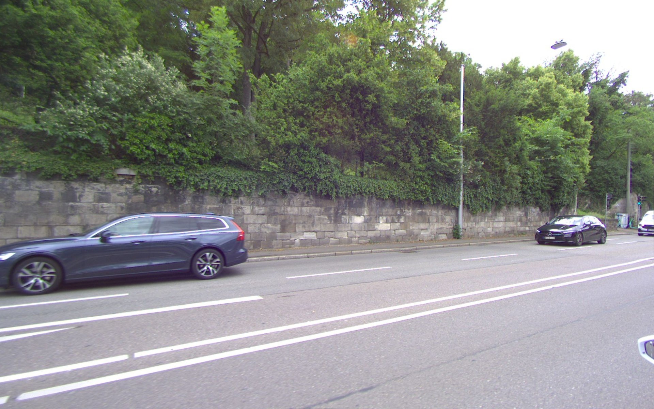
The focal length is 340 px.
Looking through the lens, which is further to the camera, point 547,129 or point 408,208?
point 547,129

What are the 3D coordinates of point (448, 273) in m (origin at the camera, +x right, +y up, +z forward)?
(2.75, -1.46, 7.71)

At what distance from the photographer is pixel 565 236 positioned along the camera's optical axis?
1586cm

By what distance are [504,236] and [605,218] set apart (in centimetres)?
1743

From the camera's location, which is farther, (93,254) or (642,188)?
(642,188)

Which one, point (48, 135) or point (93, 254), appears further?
point (48, 135)

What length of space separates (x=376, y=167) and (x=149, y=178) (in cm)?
896

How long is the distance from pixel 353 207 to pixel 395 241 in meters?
2.34

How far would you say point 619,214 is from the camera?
3373 centimetres

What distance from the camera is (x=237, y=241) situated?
780 centimetres

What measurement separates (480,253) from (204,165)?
9.71 metres

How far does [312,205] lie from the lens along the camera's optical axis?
1312cm

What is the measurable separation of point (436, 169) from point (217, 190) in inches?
428

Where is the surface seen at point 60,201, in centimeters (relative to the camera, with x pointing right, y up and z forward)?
(-726, 13, 905)

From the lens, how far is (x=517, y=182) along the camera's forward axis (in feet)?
66.8

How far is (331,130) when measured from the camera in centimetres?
1310

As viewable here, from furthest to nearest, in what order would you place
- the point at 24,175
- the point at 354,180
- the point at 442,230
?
the point at 442,230 > the point at 354,180 > the point at 24,175

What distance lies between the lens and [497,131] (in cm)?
1895

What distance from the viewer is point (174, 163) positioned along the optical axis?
34.0 ft

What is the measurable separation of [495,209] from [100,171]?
19144 millimetres

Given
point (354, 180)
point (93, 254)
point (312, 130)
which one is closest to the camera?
point (93, 254)

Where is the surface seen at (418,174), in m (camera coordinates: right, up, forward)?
(4.19, 1.47, 15.79)

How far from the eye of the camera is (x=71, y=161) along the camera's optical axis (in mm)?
9061
